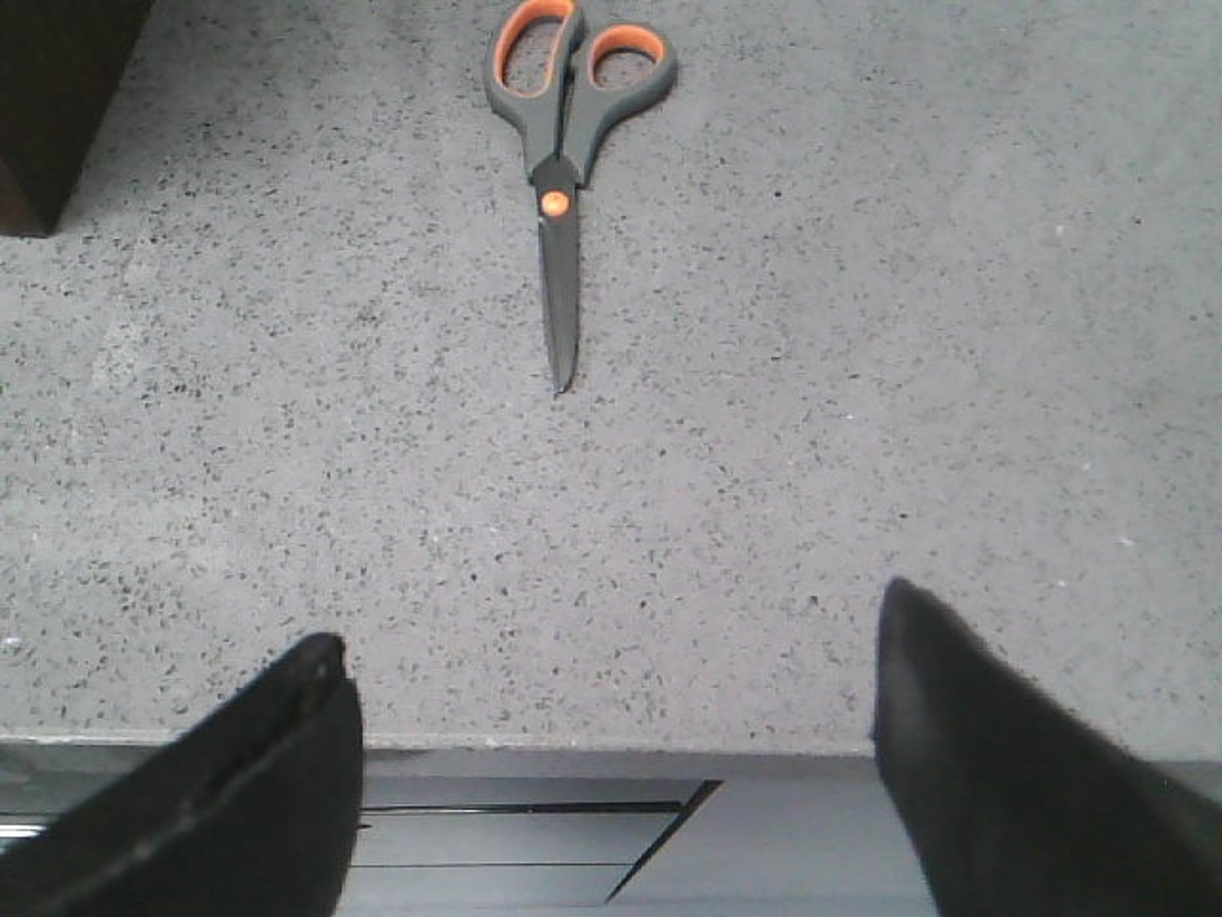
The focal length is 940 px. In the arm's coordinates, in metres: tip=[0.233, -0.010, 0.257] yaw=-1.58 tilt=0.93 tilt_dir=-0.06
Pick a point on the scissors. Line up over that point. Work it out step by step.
Scissors: pixel (562, 119)
Going straight down, the gripper lands at: (592, 876)
Offset right in the image: about -0.013 m
Offset up in the image: about 0.277 m
Image right, in the arm's axes = (cos(yaw), sin(yaw)) = (cos(-1.58), sin(-1.58)) = (-0.009, -1.000)
Image up, in the arm's axes = (-sin(yaw), cos(yaw)) = (1.000, -0.009)
Move = offset right * image right + offset up * image up = -0.013 * (-0.009, -1.000) + 0.277 * (1.000, -0.009) = (0.277, 0.011) m
Target = tip + move = (0.233, -0.010) + (0.277, 0.011) = (0.510, 0.001) m
Length of the move = sqrt(0.277^2 + 0.011^2) = 0.277 m
Lined up already (within 0.02 m)? 0.277 >= 0.02, so no
